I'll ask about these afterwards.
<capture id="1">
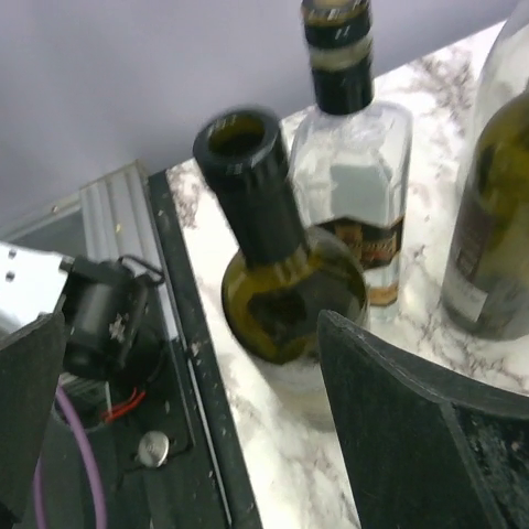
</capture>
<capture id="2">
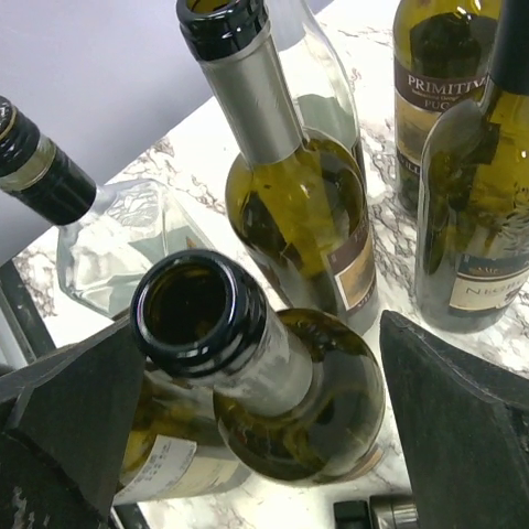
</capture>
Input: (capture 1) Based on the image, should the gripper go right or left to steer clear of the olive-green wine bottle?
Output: Left
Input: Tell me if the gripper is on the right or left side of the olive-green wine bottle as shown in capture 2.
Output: Left
